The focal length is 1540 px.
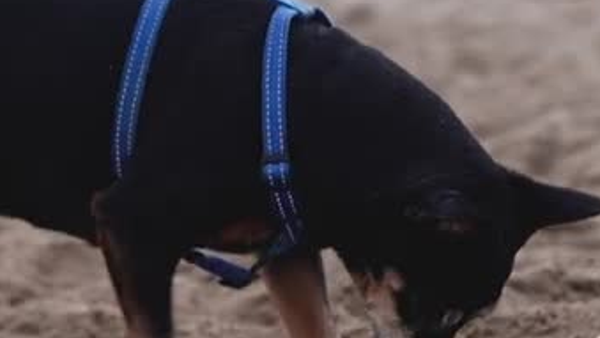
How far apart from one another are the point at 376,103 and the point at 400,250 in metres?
0.37

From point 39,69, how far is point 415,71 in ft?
19.4

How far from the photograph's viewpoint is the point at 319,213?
3804mm

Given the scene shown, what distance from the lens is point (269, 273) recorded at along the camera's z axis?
4304 millimetres

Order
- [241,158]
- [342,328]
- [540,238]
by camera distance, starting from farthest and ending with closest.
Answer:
[540,238] → [342,328] → [241,158]

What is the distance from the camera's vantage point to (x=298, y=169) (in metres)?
3.75

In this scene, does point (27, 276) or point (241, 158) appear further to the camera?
point (27, 276)

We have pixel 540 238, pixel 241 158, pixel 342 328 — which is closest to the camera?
pixel 241 158

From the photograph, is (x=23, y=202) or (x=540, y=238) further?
(x=540, y=238)

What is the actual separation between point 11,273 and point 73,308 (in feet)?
2.18

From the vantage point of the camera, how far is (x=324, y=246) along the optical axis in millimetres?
3940

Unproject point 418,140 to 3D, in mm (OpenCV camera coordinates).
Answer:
(289, -69, 3797)

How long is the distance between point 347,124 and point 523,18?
7426 mm

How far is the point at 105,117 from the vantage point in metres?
3.83

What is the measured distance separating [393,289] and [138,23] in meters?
0.92

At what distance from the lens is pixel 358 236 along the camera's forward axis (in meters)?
3.85

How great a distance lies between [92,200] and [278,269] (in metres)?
0.67

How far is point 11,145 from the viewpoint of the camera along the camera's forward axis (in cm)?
389

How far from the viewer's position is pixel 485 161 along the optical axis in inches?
150

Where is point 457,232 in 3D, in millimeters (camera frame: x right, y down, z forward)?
(373, 151, 3708)

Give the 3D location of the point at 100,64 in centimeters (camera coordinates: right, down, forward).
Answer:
(-50, -26, 384)

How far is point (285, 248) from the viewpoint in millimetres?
3976

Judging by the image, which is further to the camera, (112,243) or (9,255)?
(9,255)
